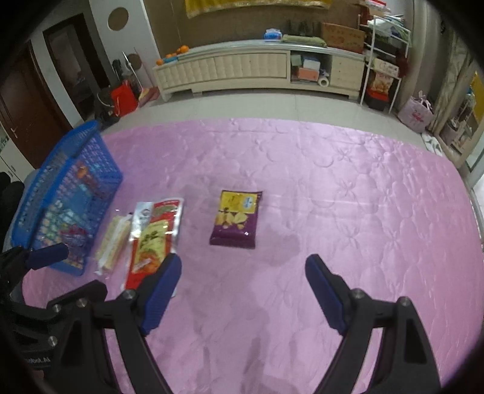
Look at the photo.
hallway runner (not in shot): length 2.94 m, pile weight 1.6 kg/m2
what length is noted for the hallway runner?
The hallway runner's length is noted as 2.94 m.
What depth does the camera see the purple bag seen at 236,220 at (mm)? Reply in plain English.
I'd estimate 221 mm.
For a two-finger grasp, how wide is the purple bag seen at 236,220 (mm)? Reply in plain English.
Looks like 50 mm.
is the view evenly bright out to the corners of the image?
No, the corners are darkened by vignetting.
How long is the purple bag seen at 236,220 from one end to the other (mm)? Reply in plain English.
I'd say 73 mm.
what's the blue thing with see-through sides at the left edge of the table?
It looks like a blue plastic basket or bin.
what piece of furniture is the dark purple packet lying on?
a table with a pinkish cover
